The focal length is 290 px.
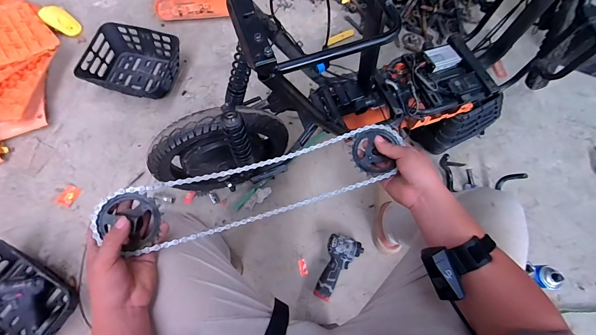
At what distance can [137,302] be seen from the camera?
0.375 meters

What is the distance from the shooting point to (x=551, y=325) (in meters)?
0.353

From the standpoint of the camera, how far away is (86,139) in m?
1.010

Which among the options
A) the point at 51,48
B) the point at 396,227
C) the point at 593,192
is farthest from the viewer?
the point at 51,48

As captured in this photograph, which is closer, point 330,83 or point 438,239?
point 438,239

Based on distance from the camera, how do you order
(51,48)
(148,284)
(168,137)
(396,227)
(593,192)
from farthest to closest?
(51,48) → (593,192) → (396,227) → (168,137) → (148,284)

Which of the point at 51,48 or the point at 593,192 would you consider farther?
the point at 51,48

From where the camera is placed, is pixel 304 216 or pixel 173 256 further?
pixel 304 216

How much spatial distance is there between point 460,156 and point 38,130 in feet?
4.852

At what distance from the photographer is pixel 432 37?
113.4 cm

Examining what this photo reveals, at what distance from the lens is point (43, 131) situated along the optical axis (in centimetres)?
100.3

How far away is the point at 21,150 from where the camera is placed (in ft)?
3.226

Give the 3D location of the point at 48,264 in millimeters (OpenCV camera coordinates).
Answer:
(-755, 295, 872)

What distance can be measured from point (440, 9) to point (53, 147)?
1.511 meters

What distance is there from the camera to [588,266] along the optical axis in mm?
919

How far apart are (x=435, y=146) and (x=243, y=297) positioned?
820mm

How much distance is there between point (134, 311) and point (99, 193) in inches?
29.49

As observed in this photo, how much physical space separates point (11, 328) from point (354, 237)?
103.2 cm

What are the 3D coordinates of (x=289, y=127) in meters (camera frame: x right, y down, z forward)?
(-0.034, -0.151, 1.093)

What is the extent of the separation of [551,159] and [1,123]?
1861 millimetres

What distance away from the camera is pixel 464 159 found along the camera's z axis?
1022 millimetres

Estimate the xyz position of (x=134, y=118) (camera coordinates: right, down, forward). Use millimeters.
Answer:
(-596, -178, 1049)

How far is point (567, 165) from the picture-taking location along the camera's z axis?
3.130ft
